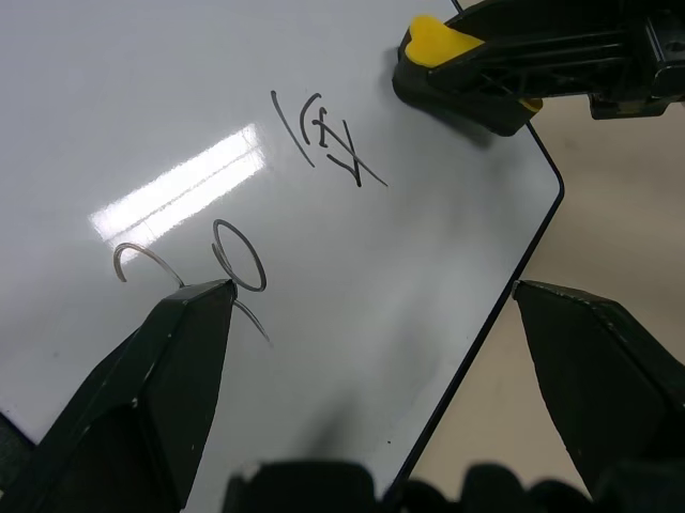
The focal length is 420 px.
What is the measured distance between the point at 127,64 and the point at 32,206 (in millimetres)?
56

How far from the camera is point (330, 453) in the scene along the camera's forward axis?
0.144 meters

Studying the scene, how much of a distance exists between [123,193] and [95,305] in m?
0.034

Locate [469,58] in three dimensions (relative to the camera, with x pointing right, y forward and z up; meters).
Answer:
(0.053, 0.174, 0.084)

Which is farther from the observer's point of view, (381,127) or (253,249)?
(381,127)

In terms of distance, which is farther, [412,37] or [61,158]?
[412,37]

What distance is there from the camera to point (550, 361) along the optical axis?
0.090m

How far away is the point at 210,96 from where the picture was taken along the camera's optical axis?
14.6 cm

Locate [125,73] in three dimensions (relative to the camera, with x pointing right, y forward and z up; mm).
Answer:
(-69, 133, 60)

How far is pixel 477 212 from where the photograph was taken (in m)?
0.219

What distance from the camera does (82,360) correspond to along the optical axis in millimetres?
109

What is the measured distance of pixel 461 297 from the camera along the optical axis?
19.8 cm

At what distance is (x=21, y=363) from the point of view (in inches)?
4.02

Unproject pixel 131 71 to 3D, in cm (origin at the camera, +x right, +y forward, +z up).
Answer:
(-6.8, 13.4, 6.1)

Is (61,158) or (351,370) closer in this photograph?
(61,158)

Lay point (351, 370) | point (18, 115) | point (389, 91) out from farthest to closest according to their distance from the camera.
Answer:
point (389, 91)
point (351, 370)
point (18, 115)

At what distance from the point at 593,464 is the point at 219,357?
0.077m

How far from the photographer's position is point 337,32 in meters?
0.191

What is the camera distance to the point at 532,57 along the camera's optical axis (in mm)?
163

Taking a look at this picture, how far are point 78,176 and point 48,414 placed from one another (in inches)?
2.51

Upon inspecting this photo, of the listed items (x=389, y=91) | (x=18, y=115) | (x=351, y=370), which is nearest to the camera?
(x=18, y=115)

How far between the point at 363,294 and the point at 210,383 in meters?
0.087

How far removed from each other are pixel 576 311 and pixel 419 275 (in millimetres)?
105
